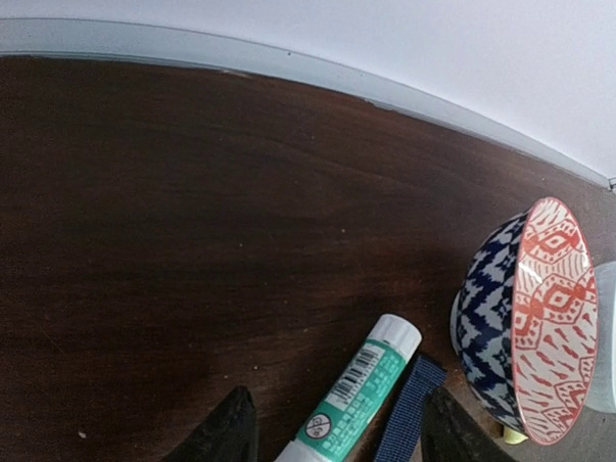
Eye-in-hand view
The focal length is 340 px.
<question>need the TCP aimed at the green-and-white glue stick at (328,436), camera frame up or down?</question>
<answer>Down</answer>
